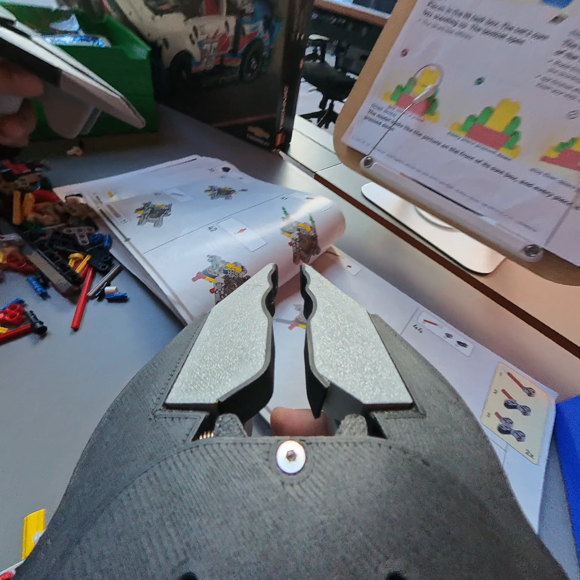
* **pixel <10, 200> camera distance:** 25.5cm.
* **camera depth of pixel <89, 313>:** 20.1cm.
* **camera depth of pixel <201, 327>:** 8.8cm.
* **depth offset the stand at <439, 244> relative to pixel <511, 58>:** 10.6cm.
